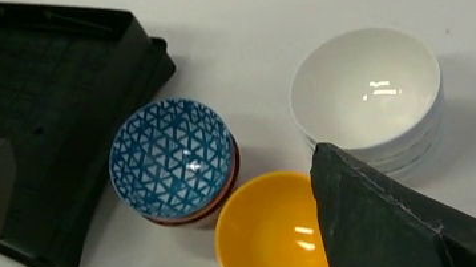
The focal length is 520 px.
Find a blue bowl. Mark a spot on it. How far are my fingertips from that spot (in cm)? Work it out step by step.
Where the fingertips would meet: at (159, 154), depth ≈ 14.9 cm
Blue bowl: at (172, 150), depth ≈ 52.7 cm
Ahead = object depth - fingertip depth = 52.7 - 14.9 = 37.8 cm
Right of the fingertips ≈ 0.0 cm
Down from the fingertips ≈ 4.4 cm
Straight-line distance = √(ahead² + right² + down²) = √(37.8² + 0.0² + 4.4²) = 38.1 cm
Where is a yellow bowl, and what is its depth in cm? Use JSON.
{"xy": [269, 247], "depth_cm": 45.3}
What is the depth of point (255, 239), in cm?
45.4
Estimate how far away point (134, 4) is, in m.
0.77
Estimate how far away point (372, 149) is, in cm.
38.4
